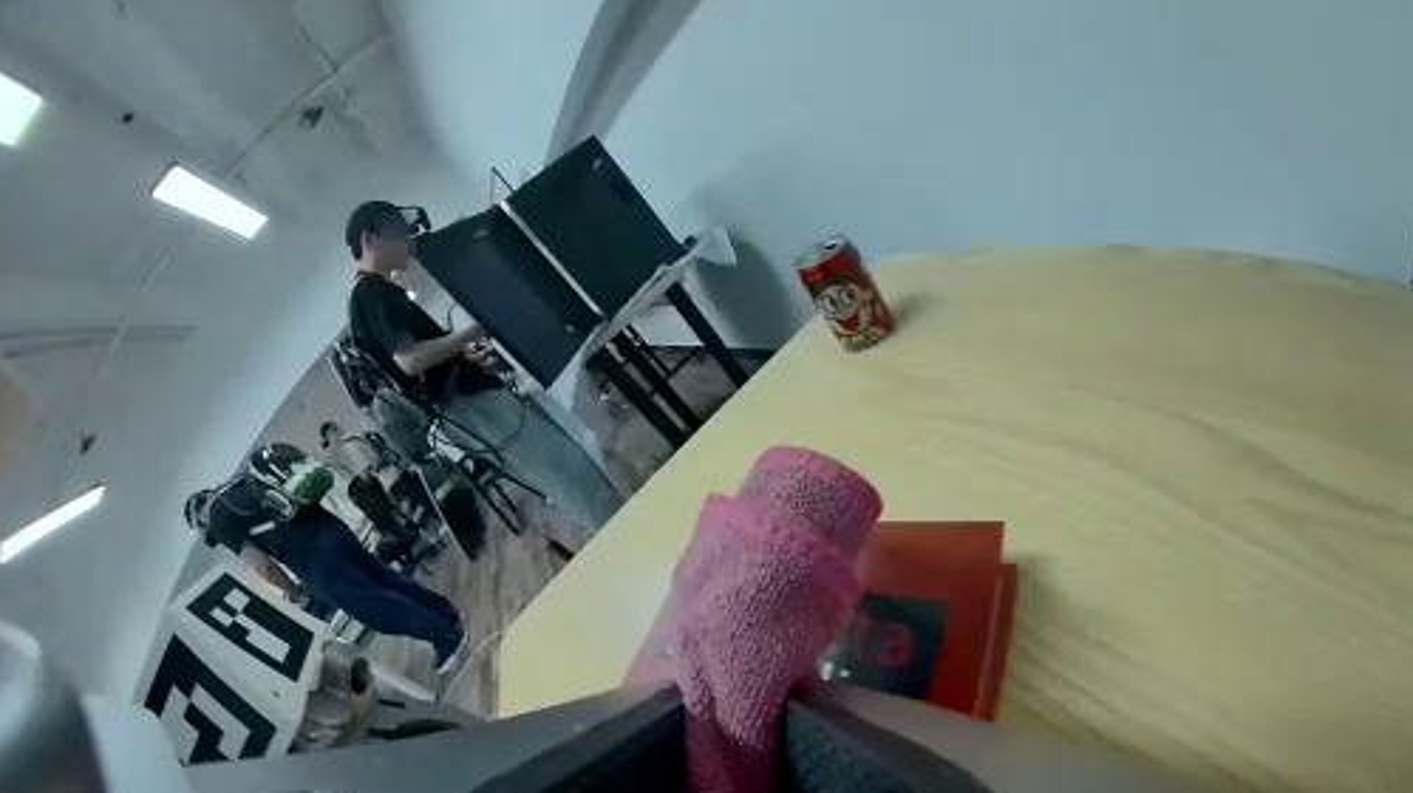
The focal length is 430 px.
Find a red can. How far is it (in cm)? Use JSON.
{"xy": [836, 278], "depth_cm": 31.0}
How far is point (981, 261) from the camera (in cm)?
33.1
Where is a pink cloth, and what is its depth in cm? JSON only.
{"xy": [765, 587], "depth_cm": 9.5}
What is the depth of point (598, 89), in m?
1.306
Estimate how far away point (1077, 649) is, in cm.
12.8
